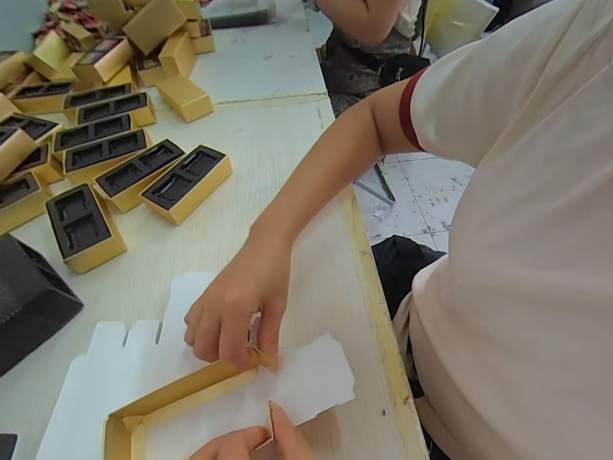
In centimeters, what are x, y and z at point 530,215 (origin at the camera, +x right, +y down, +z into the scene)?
(15.2, -1.0, 18.6)

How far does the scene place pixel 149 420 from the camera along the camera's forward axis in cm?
22.4

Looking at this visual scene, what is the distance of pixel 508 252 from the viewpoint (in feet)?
0.649

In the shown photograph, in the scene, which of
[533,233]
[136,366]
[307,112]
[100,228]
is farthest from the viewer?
[307,112]

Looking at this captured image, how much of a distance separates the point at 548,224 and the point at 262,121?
0.426m

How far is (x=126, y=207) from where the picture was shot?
37.0 cm

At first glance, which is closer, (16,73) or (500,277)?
(500,277)

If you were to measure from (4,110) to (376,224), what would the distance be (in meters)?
1.144

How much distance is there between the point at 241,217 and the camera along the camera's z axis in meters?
0.366

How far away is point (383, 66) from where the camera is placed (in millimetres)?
769

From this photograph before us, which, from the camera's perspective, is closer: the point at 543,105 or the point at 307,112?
the point at 543,105

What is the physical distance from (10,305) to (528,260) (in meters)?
0.427

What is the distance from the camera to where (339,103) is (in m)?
0.834

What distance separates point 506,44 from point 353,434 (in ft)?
1.067

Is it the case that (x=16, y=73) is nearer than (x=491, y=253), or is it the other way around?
(x=491, y=253)

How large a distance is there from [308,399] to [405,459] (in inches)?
3.58

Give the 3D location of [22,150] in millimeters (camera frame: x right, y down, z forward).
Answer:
(-398, -111, 384)

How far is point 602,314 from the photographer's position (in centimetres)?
14.7

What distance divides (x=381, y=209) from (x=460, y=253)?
1.047 m

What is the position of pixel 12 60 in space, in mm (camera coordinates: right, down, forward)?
(-589, -340, 549)

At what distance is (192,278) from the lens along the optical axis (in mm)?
286

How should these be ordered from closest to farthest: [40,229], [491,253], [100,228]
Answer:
[491,253], [100,228], [40,229]

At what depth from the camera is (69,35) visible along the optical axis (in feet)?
2.061
